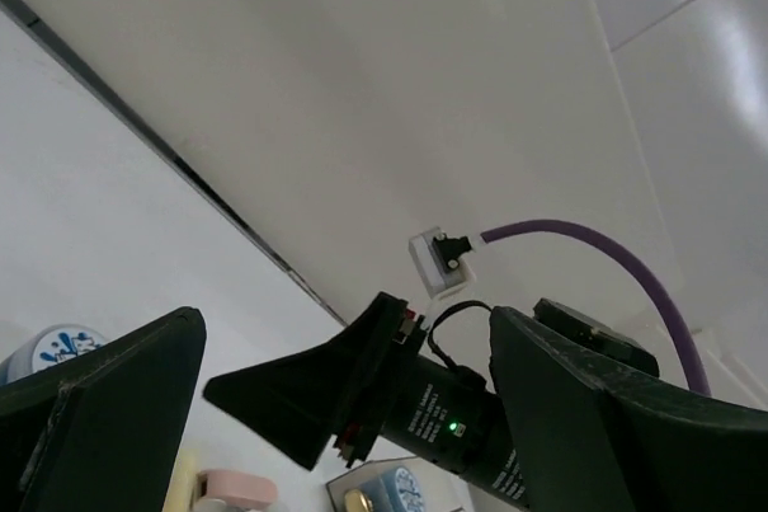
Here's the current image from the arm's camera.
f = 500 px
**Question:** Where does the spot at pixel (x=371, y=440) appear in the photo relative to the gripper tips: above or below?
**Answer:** below

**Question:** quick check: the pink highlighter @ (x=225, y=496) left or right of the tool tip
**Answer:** left

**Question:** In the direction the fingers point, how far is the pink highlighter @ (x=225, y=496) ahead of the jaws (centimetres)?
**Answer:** 1.9

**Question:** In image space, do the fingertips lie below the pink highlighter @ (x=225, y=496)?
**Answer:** no

